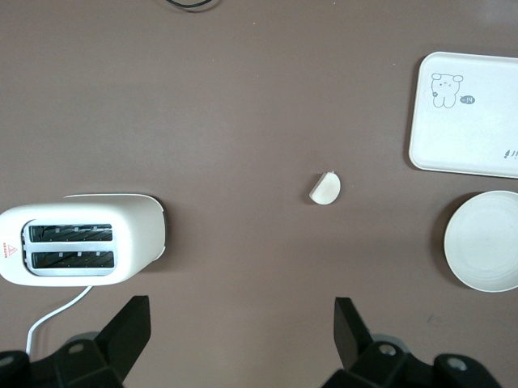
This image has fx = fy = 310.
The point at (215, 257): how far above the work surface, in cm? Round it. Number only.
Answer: 0
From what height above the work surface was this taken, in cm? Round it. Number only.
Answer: 61
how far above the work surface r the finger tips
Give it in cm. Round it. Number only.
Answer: 45
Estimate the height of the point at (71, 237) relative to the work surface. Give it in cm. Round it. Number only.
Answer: 10
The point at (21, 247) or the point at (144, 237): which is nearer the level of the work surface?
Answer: point at (144, 237)
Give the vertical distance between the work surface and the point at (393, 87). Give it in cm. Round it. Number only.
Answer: 0
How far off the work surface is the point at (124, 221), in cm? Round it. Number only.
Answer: 14
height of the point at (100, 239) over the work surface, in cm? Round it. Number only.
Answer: 11
